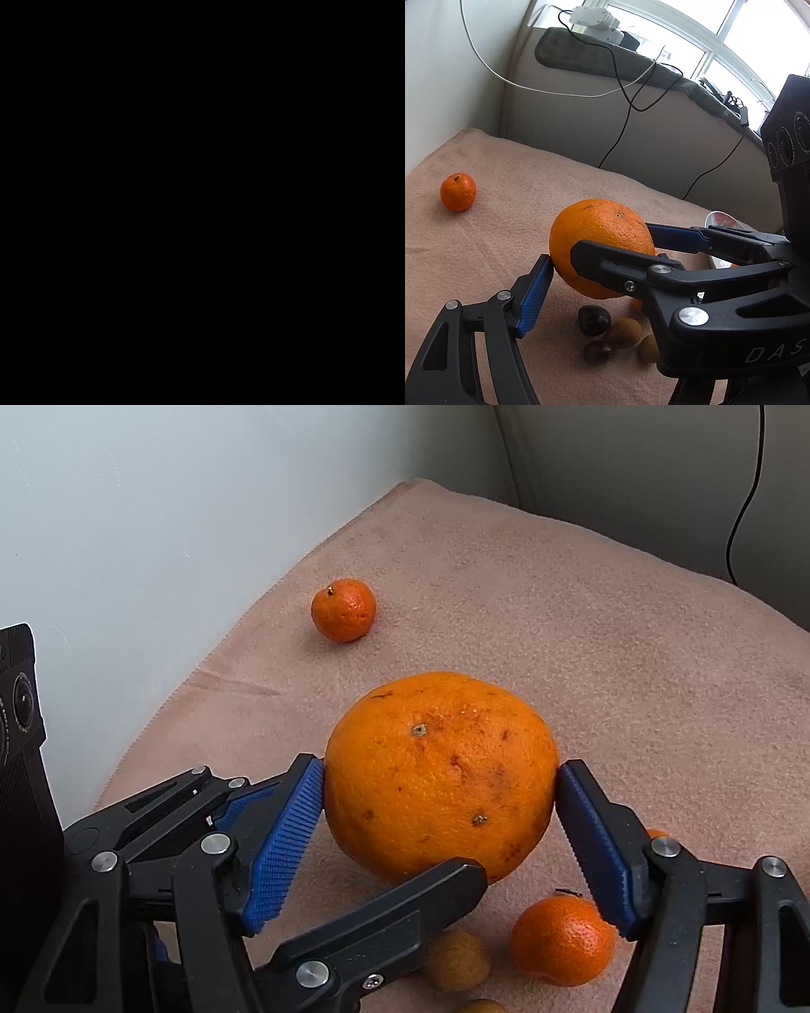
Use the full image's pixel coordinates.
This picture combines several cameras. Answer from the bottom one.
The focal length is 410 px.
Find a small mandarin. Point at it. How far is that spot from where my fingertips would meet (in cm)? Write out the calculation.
Where the fingertips would meet: pixel (439, 770), depth ≈ 12.9 cm
Small mandarin: pixel (343, 610), depth ≈ 23.7 cm
Ahead = object depth − fingertip depth = 23.7 − 12.9 = 10.8 cm
Right of the fingertips ≈ -5.6 cm
Down from the fingertips ≈ -6.5 cm
Distance = √(ahead² + right² + down²) = √(10.8² + (-5.6)² + (-6.5)²) = 13.8 cm
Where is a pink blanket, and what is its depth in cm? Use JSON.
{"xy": [667, 638], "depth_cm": 18.1}
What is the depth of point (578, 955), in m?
0.10
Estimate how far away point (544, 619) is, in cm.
21.4
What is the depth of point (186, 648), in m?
0.27
